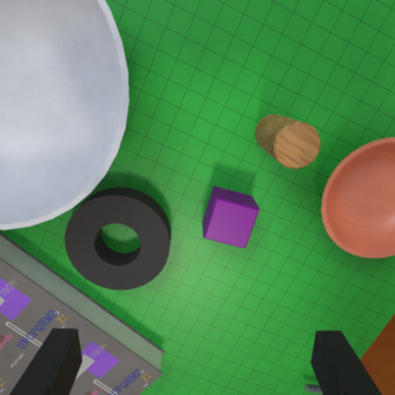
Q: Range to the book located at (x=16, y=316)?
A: approx. 24.0 centimeters
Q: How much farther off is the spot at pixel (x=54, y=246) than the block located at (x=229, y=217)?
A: approx. 3.6 centimeters
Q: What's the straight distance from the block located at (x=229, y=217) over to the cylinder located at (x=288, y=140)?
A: approx. 6.5 centimeters
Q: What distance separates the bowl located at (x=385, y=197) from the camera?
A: approx. 23.7 centimeters
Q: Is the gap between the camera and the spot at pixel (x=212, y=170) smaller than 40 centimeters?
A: yes
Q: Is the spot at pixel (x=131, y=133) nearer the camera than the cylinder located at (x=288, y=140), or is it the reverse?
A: the cylinder located at (x=288, y=140)
